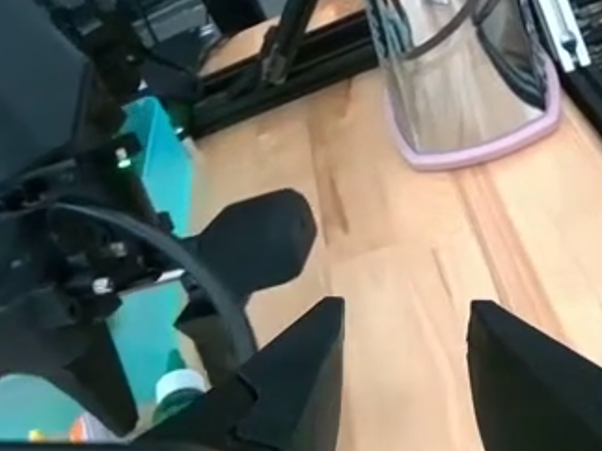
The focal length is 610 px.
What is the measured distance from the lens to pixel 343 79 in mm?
557

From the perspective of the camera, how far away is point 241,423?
6.3 cm

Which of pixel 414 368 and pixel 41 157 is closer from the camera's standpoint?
pixel 41 157

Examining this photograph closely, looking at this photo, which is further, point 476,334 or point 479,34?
point 479,34

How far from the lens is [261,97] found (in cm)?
56.5

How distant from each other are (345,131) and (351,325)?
0.20 metres

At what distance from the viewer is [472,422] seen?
29.4 centimetres

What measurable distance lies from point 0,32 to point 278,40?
374mm

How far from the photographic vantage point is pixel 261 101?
567 mm

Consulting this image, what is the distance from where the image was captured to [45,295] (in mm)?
216

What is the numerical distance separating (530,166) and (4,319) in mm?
318

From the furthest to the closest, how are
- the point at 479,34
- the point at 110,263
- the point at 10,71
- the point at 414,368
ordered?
1. the point at 479,34
2. the point at 414,368
3. the point at 110,263
4. the point at 10,71

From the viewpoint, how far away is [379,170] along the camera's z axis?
1.485 feet

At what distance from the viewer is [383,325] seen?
355mm

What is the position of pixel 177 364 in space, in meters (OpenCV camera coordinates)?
(-0.073, 0.083, 0.369)

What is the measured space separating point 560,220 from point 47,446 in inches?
14.17

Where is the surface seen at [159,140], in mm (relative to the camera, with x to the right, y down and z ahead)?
(-112, -68, 492)

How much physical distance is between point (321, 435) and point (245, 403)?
18mm

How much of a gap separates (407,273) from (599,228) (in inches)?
4.58

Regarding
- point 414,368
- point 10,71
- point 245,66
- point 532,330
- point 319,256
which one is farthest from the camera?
point 245,66

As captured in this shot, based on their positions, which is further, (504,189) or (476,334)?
(504,189)

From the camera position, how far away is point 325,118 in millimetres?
527

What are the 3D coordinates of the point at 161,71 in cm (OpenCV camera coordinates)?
(-13.4, -14.9, 59.5)
